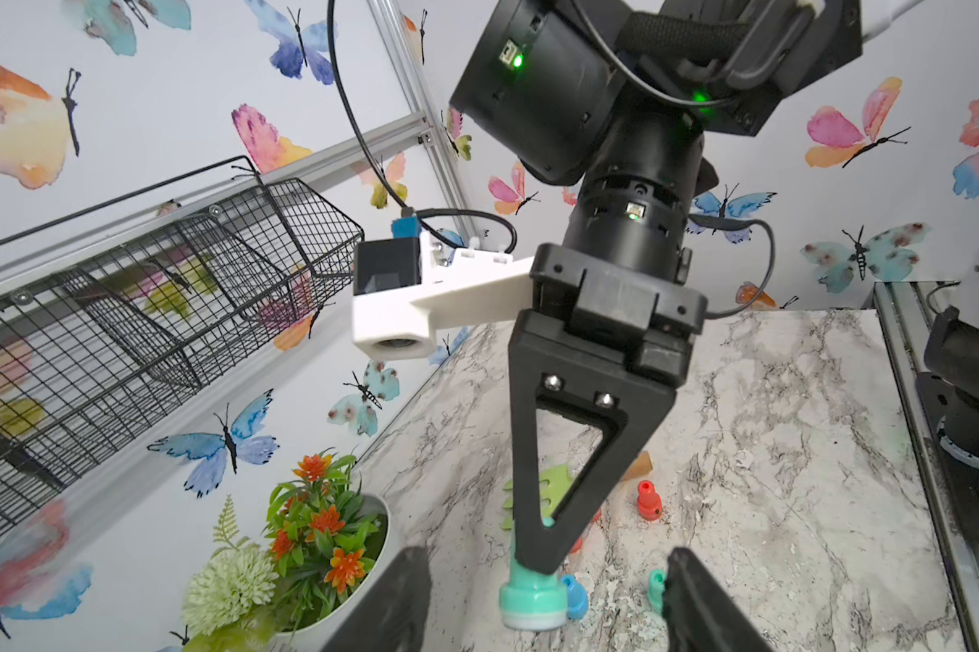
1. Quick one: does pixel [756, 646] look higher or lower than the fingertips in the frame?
In the frame, pixel [756, 646] appears lower than the fingertips.
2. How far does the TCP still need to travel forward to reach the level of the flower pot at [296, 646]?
In the gripper's forward direction, the gap from the tips to the flower pot at [296, 646] measures 13.4 cm.
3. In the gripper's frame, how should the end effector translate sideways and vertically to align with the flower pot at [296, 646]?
In the gripper's own frame, pointing the fingers straight at the flower pot at [296, 646] calls for a shift of 20.2 cm to the left and 28.9 cm down.
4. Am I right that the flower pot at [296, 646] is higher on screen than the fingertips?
No.
